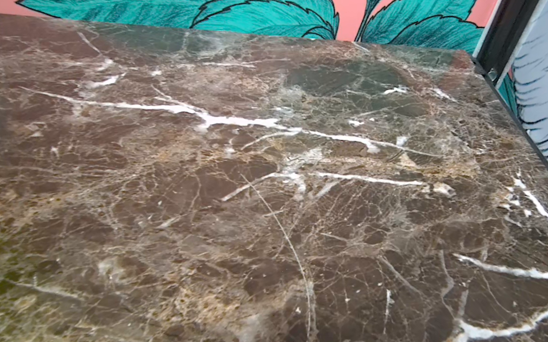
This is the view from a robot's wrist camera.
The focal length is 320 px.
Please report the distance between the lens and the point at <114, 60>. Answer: Approx. 325 mm.
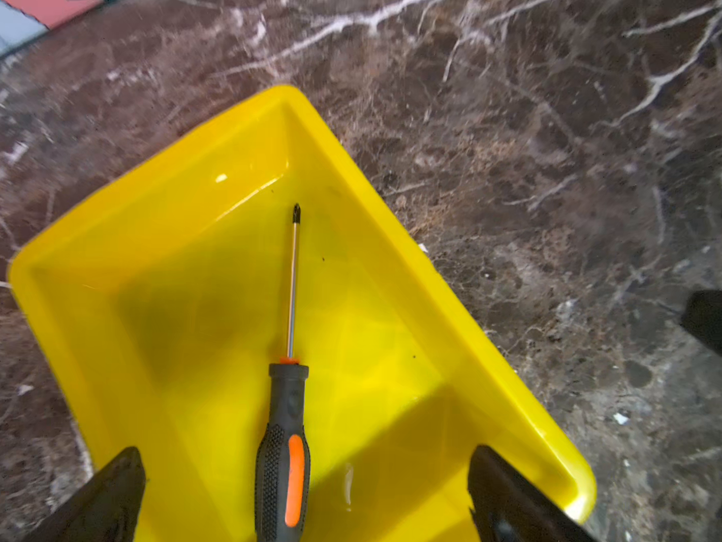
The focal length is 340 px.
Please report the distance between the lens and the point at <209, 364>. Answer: Approx. 212 mm.
